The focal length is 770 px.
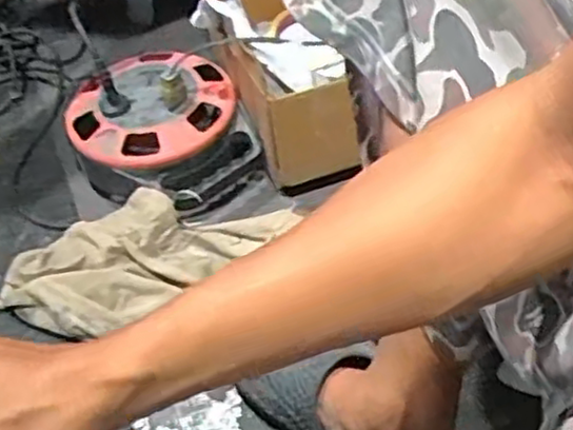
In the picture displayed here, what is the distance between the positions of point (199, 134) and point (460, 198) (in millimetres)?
586

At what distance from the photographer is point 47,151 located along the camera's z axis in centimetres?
101.0

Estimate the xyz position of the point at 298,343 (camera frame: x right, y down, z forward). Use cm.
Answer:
(0.5, 5.8, 34.7)

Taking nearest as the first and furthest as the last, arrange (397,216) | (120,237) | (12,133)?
(397,216)
(120,237)
(12,133)

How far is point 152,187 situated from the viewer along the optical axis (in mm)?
874

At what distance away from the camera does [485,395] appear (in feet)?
2.297

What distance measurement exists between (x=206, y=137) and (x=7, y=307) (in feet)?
0.951

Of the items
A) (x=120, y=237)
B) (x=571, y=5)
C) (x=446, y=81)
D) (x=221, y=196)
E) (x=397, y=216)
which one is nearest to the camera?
(x=397, y=216)

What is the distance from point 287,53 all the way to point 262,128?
9.2 centimetres

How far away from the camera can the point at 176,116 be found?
892 mm

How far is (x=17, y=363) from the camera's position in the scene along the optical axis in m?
0.341

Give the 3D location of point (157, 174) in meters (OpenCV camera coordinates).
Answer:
(-0.148, -0.046, 0.874)

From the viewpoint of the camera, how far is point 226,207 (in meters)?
0.896

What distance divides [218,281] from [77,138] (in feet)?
1.988

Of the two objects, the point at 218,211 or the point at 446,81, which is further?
the point at 218,211

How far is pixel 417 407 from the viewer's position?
0.566 metres

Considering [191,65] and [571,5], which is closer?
[571,5]

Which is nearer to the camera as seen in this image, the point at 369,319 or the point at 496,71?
the point at 369,319

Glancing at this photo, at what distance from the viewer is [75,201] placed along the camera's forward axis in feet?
3.094

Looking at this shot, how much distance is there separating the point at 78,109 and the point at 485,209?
0.676 m

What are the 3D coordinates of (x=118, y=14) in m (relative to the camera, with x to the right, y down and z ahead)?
(-0.291, -0.348, 1.319)

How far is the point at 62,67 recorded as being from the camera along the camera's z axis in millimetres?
1088

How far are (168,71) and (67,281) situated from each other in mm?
283
